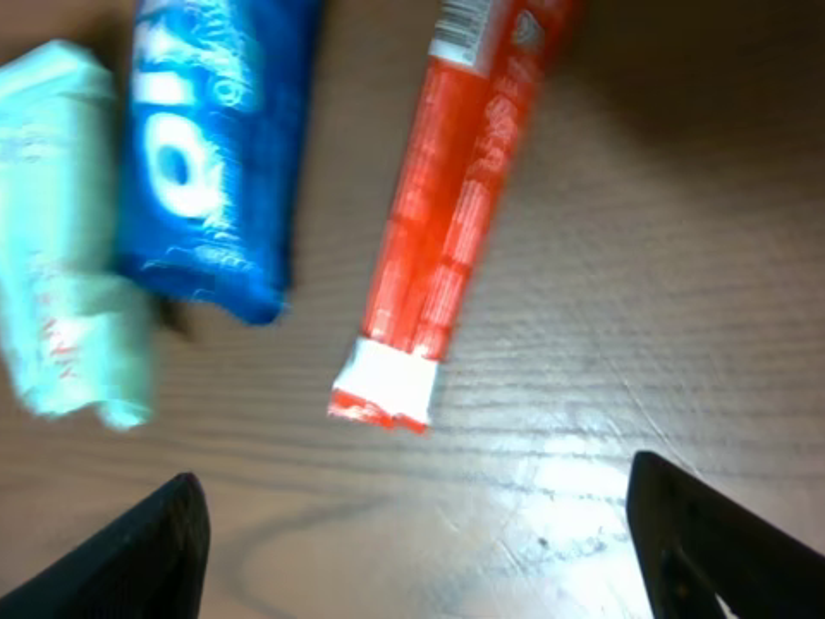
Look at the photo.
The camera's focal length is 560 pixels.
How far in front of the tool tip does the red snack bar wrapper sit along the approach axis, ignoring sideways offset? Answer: 3.5 in
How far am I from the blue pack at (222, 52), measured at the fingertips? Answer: 4.7 in
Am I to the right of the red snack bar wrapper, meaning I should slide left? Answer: no
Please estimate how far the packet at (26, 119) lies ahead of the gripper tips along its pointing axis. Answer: 4.4 in
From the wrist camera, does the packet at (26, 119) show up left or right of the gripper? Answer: left
